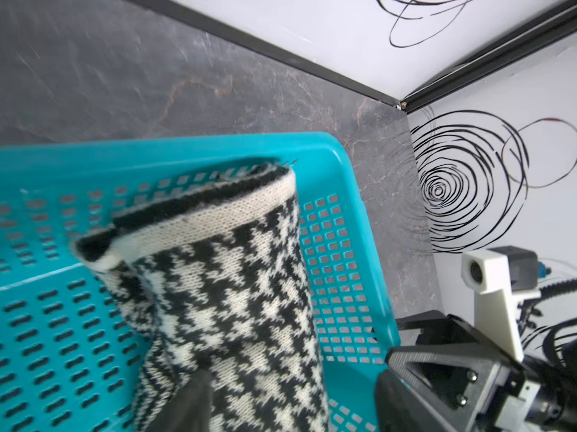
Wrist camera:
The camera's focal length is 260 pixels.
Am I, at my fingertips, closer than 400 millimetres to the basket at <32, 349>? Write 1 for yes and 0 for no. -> 1
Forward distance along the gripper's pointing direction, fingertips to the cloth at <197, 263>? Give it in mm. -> 52
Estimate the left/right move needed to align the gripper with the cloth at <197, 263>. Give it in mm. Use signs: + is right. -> -49
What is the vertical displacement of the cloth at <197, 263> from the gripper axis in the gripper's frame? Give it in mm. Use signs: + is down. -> -14
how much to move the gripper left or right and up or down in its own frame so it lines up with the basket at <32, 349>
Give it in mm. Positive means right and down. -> -158, 42
